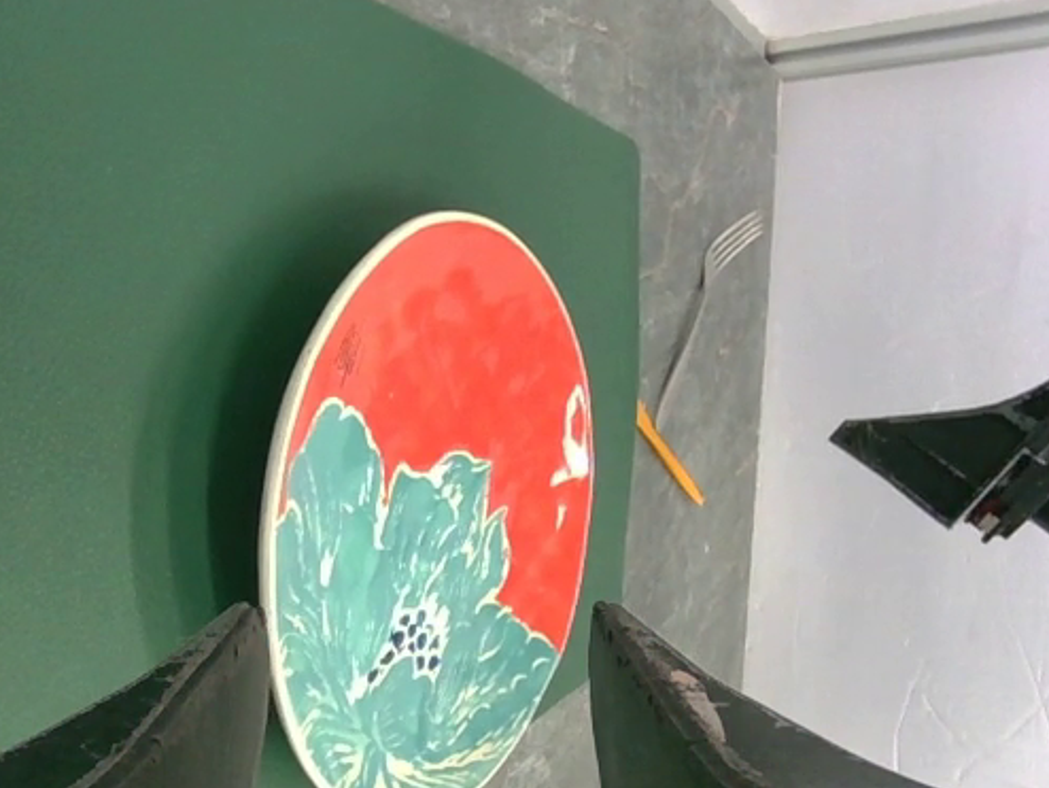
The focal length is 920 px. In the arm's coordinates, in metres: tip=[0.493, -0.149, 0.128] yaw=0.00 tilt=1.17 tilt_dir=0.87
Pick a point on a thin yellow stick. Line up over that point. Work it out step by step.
Thin yellow stick: at (644, 419)
Where the gripper would land: (16, 562)
Gap right in the picture: about 0.408 m
Gap up in the picture: about 0.028 m
Picture right, in the arm's axes = (cos(yaw), sin(yaw)) = (cos(0.00), sin(0.00)) = (1.000, 0.000)
Picture up, in the arm's axes = (-sin(yaw), cos(yaw)) = (0.000, 1.000)
Move = gap right * picture right + gap up * picture up = 0.408 * (1.000, 0.000) + 0.028 * (0.000, 1.000) = (0.408, 0.028) m
New position = tip + move = (0.493, -0.149) + (0.408, 0.028) = (0.901, -0.121) m
Distance to move = sqrt(0.408^2 + 0.028^2) = 0.409 m
Lined up before moving (within 0.02 m)? 0.409 >= 0.02, so no
